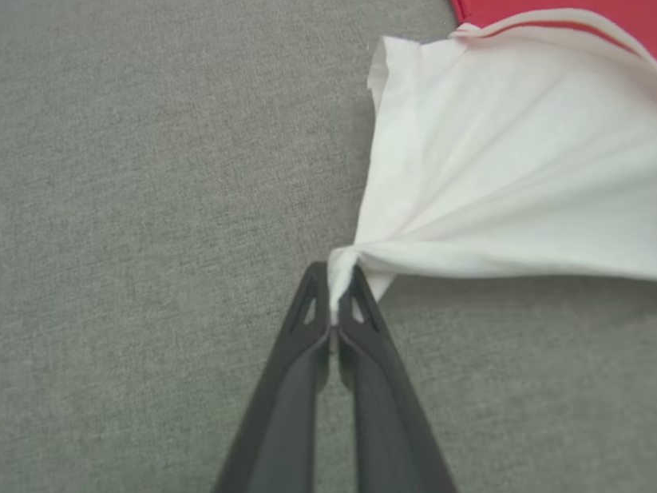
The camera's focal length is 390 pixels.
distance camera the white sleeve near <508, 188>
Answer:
13 cm
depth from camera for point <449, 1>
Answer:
20 cm
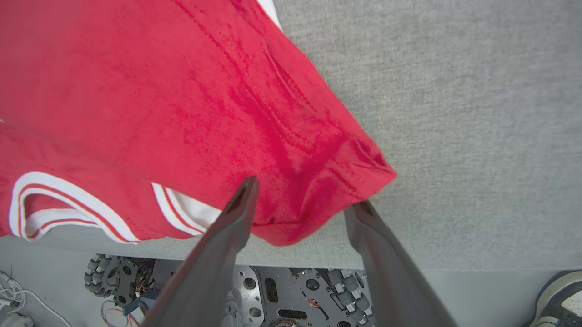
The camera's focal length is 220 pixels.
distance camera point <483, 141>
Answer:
11 cm
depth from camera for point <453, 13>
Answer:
9 cm
